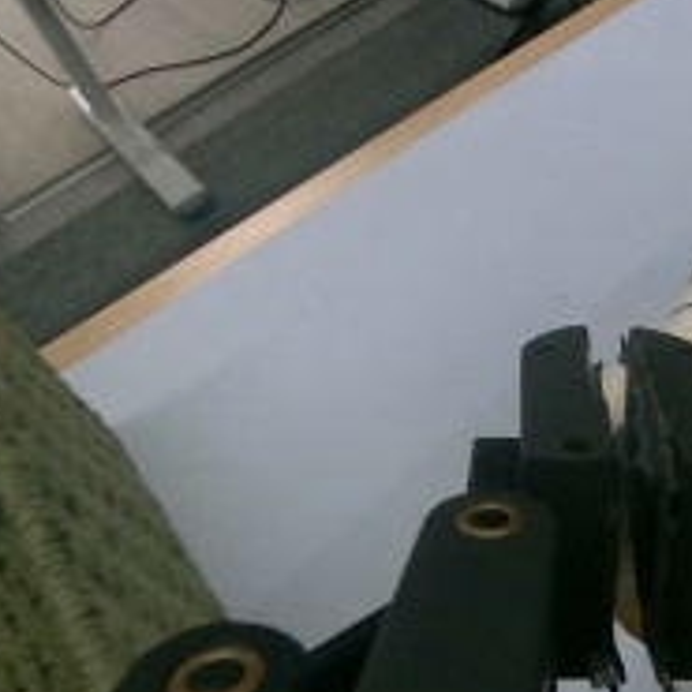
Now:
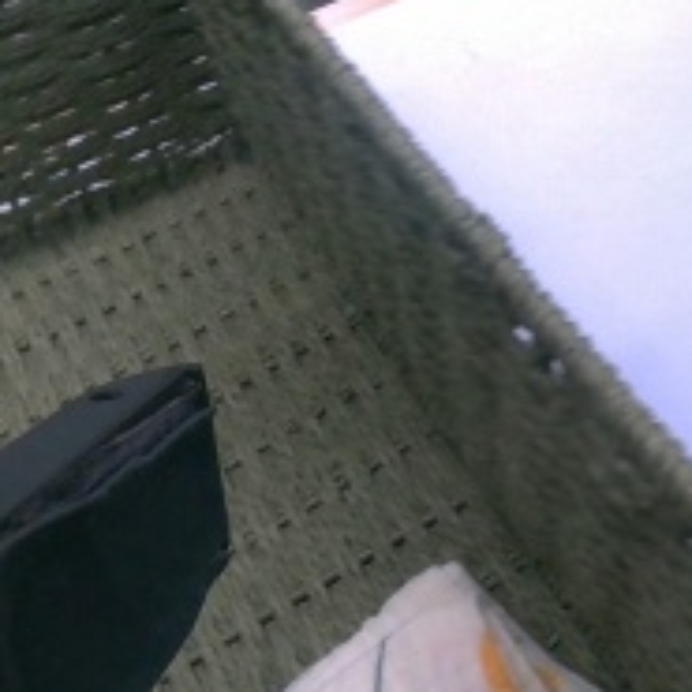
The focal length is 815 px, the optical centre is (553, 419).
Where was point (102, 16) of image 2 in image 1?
out of view
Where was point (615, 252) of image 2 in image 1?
hidden
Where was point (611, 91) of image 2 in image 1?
[463, 315]
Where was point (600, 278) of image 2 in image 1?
hidden
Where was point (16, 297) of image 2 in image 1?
out of view
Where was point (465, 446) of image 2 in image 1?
out of view
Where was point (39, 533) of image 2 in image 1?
on the gripper
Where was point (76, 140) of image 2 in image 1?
out of view
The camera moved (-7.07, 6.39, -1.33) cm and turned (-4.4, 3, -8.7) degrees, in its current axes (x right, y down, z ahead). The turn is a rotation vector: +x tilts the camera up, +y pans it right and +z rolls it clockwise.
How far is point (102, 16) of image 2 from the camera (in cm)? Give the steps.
Same point in image 1: out of view, so can't triangulate
Depth by eye ~ 26.0 cm
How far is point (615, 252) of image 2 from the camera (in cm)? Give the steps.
Same point in image 1: hidden, so can't triangulate
Depth by eye ~ 30.0 cm
